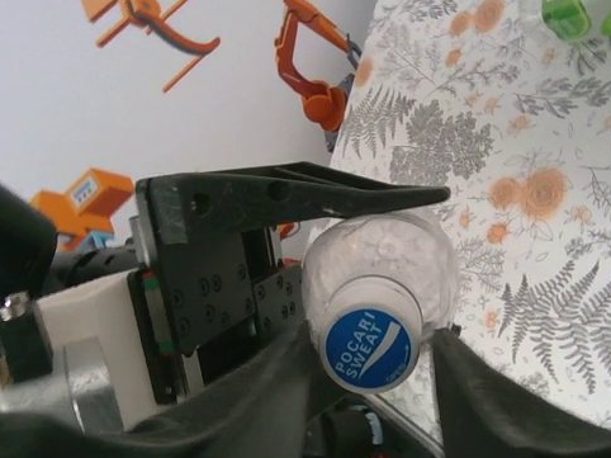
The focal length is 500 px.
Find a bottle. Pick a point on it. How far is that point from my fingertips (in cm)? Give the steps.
Where the fingertips would meet: pixel (370, 335), depth ≈ 14.9 cm
Bottle: pixel (412, 297), depth ≈ 15.5 cm
Forward = object depth − fingertip depth = 15.5 − 14.9 = 0.6 cm
Right of the fingertips ≈ 1.3 cm
Down from the fingertips ≈ -1.1 cm
Straight-line distance = √(forward² + right² + down²) = √(0.6² + 1.3² + (-1.1)²) = 1.8 cm
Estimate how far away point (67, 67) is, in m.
0.567
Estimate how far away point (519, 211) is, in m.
0.456
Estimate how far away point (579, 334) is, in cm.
39.2
